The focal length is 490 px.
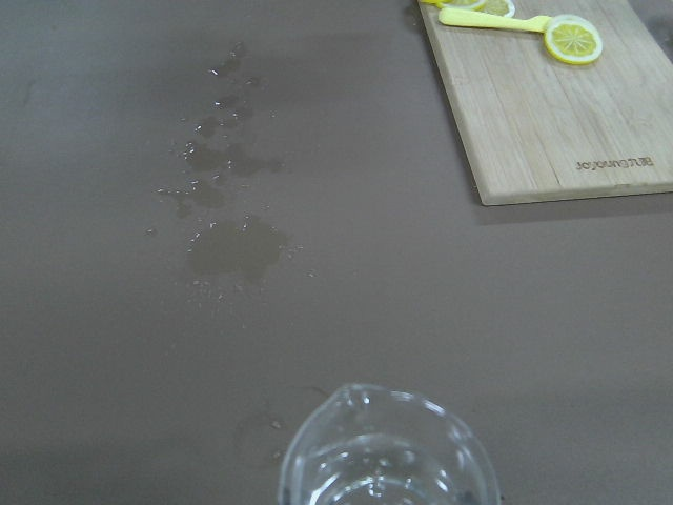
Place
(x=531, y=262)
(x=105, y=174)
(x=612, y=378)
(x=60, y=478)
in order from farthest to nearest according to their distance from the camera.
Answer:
(x=105, y=174) > (x=531, y=262) > (x=612, y=378) > (x=60, y=478)

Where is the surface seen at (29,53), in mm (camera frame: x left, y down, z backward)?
(332, -213, -522)

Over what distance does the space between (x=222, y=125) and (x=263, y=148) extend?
5.1 centimetres

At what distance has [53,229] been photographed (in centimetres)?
40.1

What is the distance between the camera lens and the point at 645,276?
0.39 metres

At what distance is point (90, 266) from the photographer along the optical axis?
38.3 centimetres

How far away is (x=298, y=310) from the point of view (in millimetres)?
366

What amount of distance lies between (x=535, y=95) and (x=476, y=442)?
0.33 meters

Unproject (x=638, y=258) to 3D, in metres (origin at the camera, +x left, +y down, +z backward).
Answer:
(-0.245, 0.006, -0.396)

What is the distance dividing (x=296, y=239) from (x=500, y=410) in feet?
0.65

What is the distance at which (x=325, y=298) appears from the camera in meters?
0.37

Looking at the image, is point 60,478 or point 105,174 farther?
point 105,174

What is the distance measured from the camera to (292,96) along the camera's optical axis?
0.49 metres

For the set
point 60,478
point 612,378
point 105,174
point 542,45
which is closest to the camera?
point 60,478

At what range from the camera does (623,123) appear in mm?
453

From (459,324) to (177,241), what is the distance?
0.23m

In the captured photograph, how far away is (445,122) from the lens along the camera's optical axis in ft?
1.56

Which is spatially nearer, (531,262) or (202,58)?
(531,262)

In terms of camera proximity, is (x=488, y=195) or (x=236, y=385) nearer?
(x=236, y=385)

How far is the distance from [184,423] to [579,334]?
0.29 metres

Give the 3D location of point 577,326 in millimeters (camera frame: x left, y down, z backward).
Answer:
(-179, 56, -363)

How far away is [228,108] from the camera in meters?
0.48

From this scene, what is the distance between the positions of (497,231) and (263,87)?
0.27m
